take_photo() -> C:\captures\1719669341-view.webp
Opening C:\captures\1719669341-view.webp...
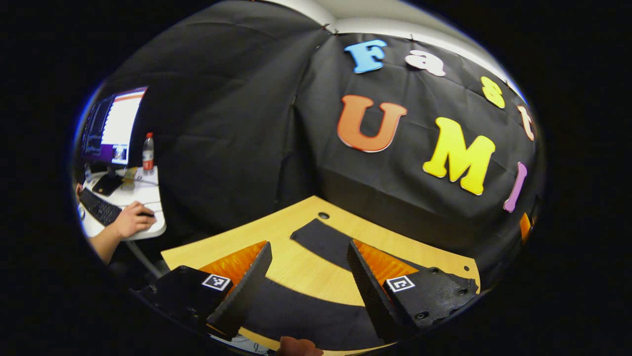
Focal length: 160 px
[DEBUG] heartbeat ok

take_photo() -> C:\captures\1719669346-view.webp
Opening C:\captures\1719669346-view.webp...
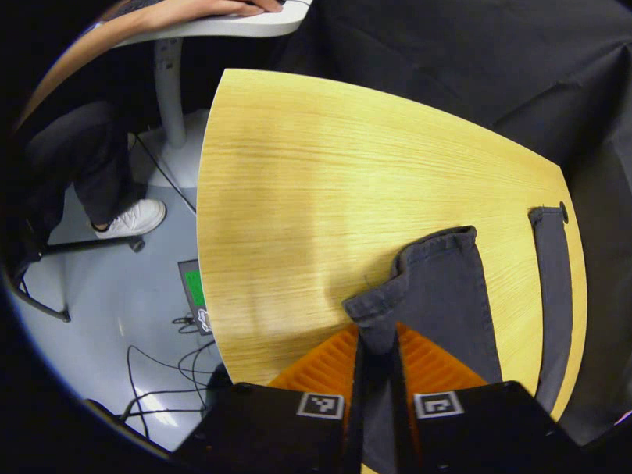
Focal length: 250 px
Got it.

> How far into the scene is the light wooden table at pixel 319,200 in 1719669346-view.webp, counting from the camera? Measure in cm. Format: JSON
{"result_cm": 15.9}
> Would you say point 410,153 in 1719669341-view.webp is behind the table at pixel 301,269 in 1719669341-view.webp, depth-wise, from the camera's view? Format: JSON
{"result": true}
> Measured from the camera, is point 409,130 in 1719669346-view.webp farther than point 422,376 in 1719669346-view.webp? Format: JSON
{"result": true}
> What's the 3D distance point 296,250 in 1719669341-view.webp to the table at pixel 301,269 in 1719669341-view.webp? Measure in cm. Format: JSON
{"result_cm": 8.2}
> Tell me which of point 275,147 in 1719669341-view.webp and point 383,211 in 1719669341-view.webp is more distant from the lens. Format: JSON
{"result": "point 275,147 in 1719669341-view.webp"}
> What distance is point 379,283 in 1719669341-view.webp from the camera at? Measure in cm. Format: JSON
{"result_cm": 7.2}
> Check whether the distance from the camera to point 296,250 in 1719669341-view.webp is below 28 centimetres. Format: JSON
{"result": false}
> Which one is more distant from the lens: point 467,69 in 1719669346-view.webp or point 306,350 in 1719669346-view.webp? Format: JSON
{"result": "point 467,69 in 1719669346-view.webp"}
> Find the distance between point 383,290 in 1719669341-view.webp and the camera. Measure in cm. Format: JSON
{"result_cm": 6.4}
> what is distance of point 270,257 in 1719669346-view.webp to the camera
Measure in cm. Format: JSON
{"result_cm": 14.2}
